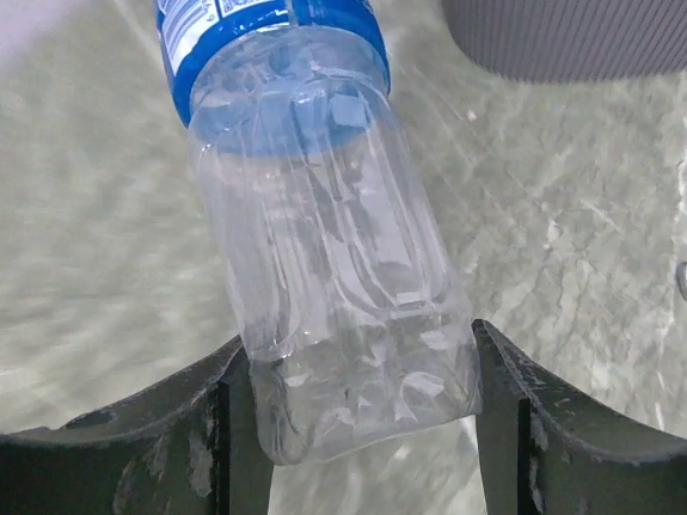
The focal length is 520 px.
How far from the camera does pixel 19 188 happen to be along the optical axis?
1.085 ft

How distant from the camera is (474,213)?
27.7cm

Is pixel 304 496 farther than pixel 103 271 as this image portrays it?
No

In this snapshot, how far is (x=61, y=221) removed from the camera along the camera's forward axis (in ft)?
1.042

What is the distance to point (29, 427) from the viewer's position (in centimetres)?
27.7

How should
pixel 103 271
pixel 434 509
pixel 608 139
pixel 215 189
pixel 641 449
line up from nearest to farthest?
pixel 641 449, pixel 215 189, pixel 434 509, pixel 608 139, pixel 103 271

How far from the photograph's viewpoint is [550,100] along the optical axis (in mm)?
295

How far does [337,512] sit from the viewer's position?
0.780ft

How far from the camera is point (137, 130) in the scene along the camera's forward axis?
332 mm

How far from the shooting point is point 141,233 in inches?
12.05

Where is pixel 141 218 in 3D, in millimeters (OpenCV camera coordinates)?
(-114, -22, 310)

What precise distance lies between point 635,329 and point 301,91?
8.22 inches

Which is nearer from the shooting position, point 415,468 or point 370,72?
point 370,72

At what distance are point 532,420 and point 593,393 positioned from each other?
7.39 inches

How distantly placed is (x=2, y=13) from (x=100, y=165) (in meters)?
0.128

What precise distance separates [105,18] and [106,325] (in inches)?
8.49

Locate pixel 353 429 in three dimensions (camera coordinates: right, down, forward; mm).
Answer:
(2, 38, 114)

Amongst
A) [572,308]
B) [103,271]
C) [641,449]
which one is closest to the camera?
[641,449]

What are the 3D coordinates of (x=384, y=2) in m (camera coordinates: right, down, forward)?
(0.027, -0.167, 0.338)

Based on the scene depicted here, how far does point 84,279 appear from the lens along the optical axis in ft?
0.990

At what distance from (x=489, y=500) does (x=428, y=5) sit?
0.311 m

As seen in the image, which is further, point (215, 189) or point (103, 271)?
point (103, 271)

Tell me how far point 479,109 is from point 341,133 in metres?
0.204
